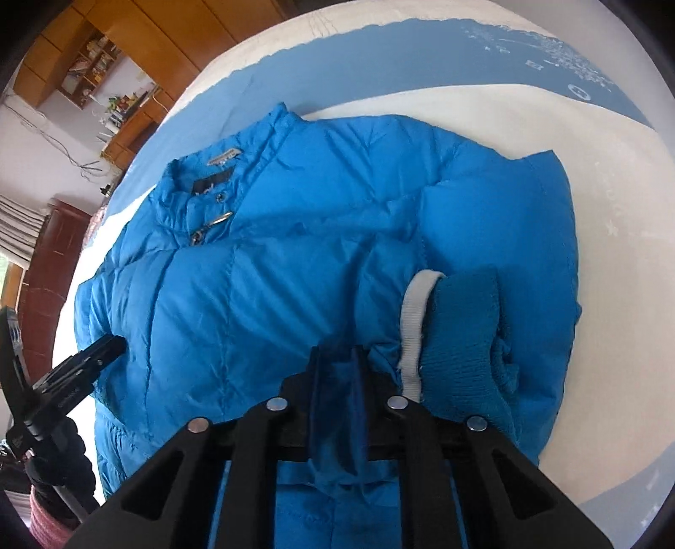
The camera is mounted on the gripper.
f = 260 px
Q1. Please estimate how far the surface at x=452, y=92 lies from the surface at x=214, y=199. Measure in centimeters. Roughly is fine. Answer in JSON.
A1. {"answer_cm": 24}

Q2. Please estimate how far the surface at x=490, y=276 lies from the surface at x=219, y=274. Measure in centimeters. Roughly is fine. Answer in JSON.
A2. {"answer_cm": 13}

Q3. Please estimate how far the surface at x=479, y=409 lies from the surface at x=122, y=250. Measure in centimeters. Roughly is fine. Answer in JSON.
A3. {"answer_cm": 37}

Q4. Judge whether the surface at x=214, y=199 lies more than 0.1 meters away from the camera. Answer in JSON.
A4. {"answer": true}

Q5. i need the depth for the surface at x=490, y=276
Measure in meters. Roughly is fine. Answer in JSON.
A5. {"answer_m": 0.09}

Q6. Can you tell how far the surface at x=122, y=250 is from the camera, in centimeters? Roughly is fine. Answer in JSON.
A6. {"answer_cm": 24}

